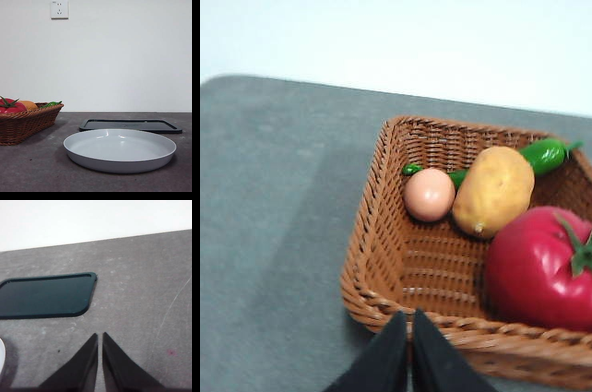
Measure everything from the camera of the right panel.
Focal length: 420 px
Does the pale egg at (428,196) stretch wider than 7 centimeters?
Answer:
No.
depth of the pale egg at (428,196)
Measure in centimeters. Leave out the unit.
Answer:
34.0
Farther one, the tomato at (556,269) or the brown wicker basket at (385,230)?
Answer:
brown wicker basket
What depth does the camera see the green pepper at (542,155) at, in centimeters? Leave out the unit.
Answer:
40.2
